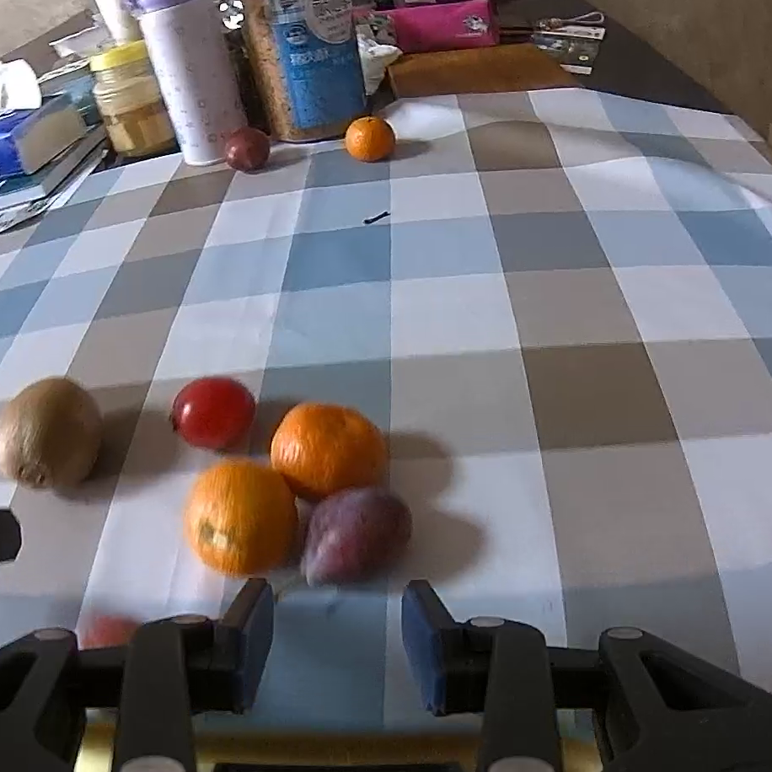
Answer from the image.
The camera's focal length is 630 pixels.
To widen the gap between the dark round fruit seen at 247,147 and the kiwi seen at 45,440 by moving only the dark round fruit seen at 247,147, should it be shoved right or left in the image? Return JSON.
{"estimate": "right"}

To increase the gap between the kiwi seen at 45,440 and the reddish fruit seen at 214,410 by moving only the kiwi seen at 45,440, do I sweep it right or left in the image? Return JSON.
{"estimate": "left"}

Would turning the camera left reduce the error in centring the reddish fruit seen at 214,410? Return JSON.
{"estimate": "yes"}

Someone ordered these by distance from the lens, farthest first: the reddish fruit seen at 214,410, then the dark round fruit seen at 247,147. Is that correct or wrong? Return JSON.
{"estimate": "wrong"}

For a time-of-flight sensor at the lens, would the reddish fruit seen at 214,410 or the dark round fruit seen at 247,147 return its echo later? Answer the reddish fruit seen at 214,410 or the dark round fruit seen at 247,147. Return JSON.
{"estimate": "the dark round fruit"}

